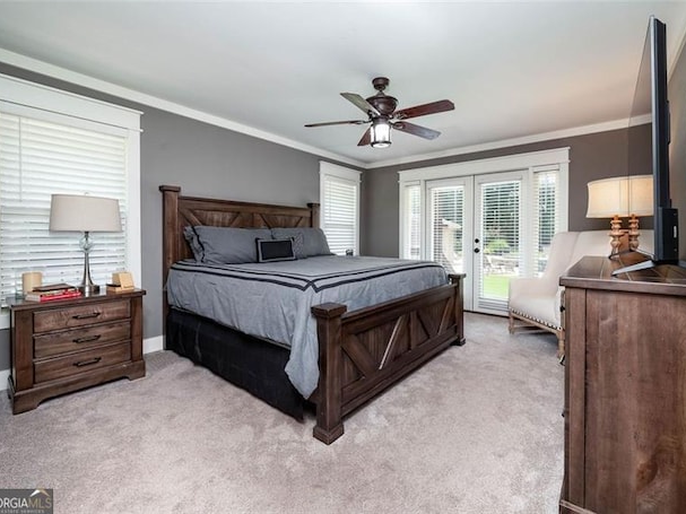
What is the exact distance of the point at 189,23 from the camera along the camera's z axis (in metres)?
2.10

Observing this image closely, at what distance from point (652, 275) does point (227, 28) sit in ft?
8.33

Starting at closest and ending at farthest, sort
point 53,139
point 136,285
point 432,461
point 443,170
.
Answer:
point 432,461 < point 53,139 < point 136,285 < point 443,170

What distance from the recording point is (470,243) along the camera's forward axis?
5010 mm

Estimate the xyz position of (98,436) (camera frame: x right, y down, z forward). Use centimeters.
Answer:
(-134, 99, 189)

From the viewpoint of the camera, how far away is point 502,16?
204 cm

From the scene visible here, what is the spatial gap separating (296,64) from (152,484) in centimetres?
273

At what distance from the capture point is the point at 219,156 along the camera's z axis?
3.83m

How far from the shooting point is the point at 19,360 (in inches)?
84.3

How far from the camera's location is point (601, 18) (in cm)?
207

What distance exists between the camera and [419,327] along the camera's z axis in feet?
9.41

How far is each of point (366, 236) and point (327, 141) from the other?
6.44ft

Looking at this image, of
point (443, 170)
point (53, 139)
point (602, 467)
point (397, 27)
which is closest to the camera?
point (602, 467)

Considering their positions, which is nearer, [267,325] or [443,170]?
[267,325]

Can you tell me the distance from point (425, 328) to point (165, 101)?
10.5 feet

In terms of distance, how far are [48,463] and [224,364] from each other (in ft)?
3.57

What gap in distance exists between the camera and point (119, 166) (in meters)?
3.03

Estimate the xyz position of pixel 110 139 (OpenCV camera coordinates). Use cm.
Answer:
(-201, -102, 297)

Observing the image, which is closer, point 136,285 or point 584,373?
point 584,373

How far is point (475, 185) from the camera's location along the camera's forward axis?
16.1ft

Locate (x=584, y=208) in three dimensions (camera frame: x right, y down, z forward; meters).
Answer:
(2.83, -0.57, 4.08)

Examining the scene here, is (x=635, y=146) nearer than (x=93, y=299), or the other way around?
(x=93, y=299)

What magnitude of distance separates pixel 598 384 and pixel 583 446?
236 millimetres
